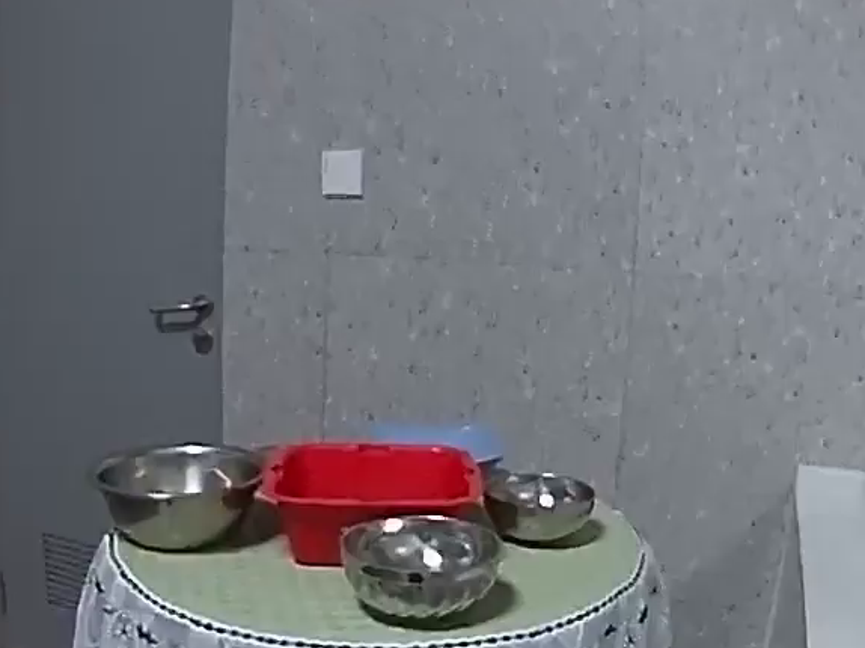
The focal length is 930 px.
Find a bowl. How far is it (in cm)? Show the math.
Pixel: (406, 565)
Endpoints: (344, 568), (495, 568)
Size in the image = 495 - 344 = 151 px
Real size ≈ 12.4 cm
Depth = focal length × real size / size in the image = 930 × 12.4 / 151 = 76.4 cm
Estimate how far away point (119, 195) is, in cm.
190.8
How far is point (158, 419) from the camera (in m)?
1.997
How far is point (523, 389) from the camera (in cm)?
164.7
